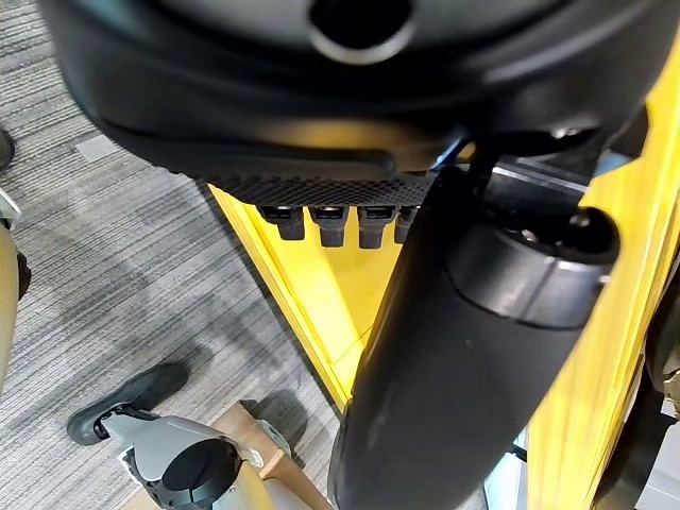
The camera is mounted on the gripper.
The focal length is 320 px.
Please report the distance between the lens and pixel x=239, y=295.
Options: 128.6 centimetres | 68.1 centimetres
68.1 centimetres
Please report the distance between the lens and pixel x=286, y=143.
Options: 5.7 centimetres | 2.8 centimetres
5.7 centimetres
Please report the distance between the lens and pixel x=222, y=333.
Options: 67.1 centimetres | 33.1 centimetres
67.1 centimetres
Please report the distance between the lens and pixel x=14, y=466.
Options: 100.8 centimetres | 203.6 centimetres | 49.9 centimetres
49.9 centimetres
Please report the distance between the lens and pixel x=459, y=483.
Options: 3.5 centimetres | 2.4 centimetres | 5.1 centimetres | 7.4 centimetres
7.4 centimetres
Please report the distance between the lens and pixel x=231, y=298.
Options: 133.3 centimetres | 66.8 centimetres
66.8 centimetres
